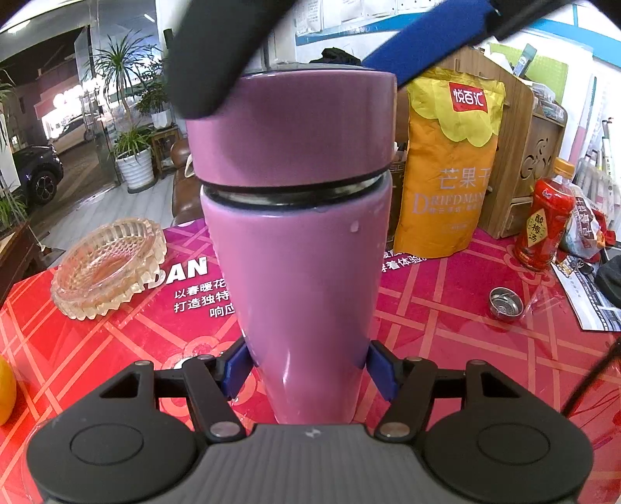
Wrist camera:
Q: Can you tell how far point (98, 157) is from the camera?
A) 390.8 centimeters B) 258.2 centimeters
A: B) 258.2 centimeters
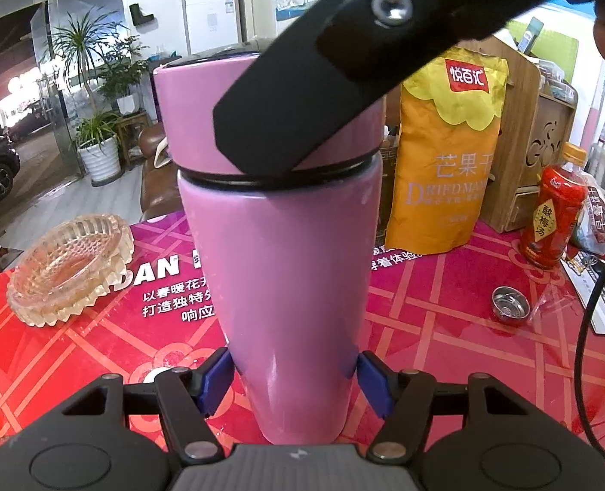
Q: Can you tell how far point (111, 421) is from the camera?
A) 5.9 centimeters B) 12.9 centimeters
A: A) 5.9 centimeters
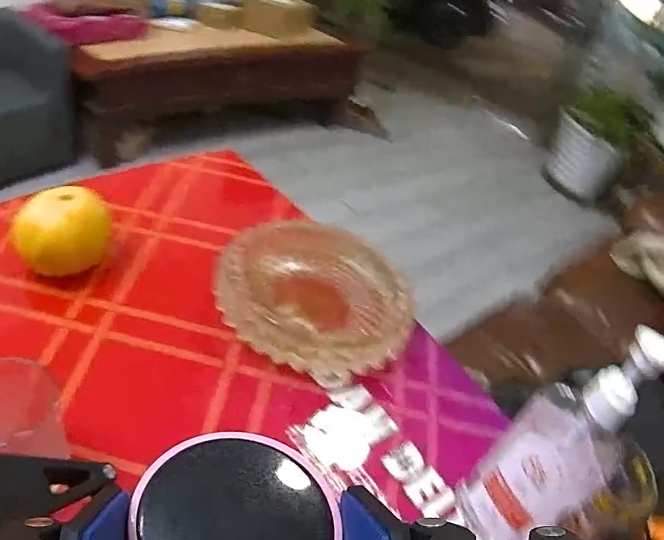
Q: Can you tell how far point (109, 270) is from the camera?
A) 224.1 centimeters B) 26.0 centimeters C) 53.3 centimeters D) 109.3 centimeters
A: C) 53.3 centimeters
